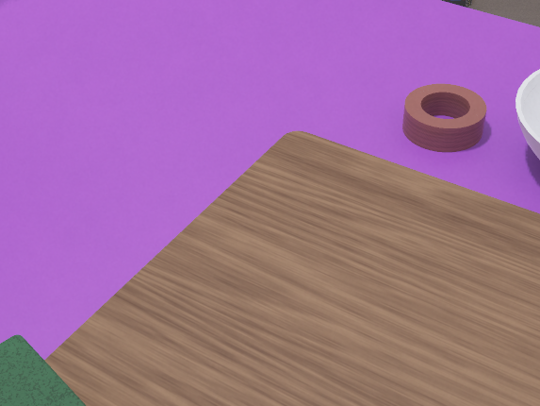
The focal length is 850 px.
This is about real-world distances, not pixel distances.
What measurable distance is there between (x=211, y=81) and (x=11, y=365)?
0.31m

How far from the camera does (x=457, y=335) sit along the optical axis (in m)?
0.44

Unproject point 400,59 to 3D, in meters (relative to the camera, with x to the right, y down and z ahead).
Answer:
(0.099, -0.109, 0.653)

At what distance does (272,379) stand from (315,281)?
7.1 centimetres

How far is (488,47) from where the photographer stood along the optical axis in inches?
26.10

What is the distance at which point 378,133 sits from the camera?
58.0 centimetres

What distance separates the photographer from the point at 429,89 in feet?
1.92

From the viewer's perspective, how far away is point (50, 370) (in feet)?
1.24

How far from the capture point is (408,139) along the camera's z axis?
574 millimetres

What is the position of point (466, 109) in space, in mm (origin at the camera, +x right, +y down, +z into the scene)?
(131, -63, 578)

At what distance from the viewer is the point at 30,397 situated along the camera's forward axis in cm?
36.7

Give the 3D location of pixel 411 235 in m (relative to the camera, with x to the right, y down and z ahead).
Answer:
(0.082, 0.019, 0.500)

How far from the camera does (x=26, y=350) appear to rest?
0.39 meters

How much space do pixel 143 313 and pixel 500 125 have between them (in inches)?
11.09

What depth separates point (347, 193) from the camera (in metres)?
0.53
